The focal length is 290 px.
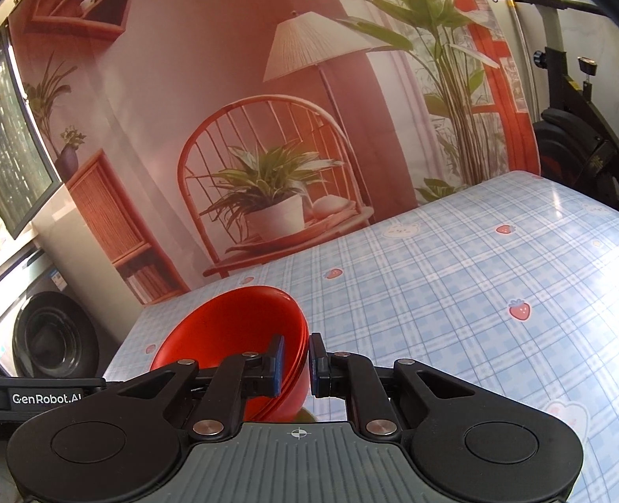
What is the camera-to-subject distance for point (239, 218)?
0.704 meters

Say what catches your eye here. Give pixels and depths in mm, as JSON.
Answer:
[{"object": "washing machine", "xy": [49, 344], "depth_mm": 952}]

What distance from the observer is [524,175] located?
0.473 m

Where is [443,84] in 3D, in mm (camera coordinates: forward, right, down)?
(550, 310, -389)

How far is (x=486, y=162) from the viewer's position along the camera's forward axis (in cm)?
63.4

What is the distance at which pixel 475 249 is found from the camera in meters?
0.359

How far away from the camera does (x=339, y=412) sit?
0.807 feet

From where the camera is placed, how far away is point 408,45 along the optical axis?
51.3cm

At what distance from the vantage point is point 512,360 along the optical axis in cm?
20.7

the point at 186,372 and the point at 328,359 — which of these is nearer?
the point at 186,372

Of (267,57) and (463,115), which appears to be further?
(463,115)

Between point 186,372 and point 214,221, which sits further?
point 214,221

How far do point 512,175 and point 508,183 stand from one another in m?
0.049

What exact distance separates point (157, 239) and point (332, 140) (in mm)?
513

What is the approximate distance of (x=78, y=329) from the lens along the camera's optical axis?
1068mm

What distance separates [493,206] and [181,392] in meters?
0.512

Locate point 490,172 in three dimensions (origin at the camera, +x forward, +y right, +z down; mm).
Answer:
(645, 471, -212)

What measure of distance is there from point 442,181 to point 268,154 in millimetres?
427
